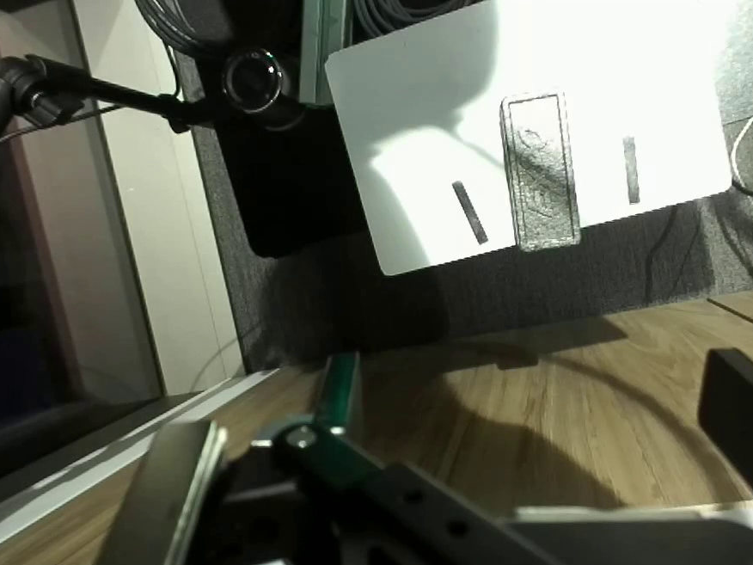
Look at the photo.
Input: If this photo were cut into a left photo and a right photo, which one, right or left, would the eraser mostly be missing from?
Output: left
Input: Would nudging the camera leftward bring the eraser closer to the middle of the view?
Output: no
